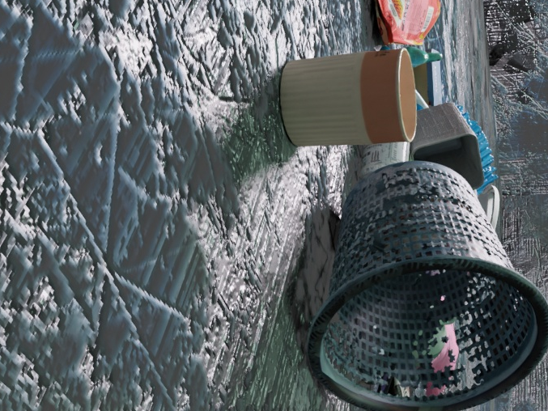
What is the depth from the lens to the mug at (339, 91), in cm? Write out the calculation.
Opposite edges: (279, 98), (415, 98)
Real size across the line of sight ≈ 12.4 cm
Size in pixels = 415 - 279 = 136 px
Focal length ≈ 740 px
Depth = focal length × real size / size in pixels = 740 × 12.4 / 136 = 67.5 cm
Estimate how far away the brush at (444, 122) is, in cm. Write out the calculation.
Opposite edges: (402, 48), (482, 192)
Real size across the line of sight ≈ 24.7 cm
Size in pixels = √((482 - 402)² + (192 - 48)²) = 165 px
Depth = focal length × real size / size in pixels = 740 × 24.7 / 165 = 110.8 cm
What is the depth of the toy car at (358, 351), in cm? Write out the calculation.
Opposite edges: (356, 324), (375, 387)
Real size across the line of sight ≈ 7.5 cm
Size in pixels = √((375 - 356)² + (387 - 324)²) = 66 px
Depth = focal length × real size / size in pixels = 740 × 7.5 / 66 = 84.1 cm
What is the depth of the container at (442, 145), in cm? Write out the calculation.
Opposite edges: (418, 110), (478, 187)
Real size across the line of sight ≈ 13.6 cm
Size in pixels = √((478 - 418)² + (187 - 110)²) = 98 px
Depth = focal length × real size / size in pixels = 740 × 13.6 / 98 = 102.7 cm
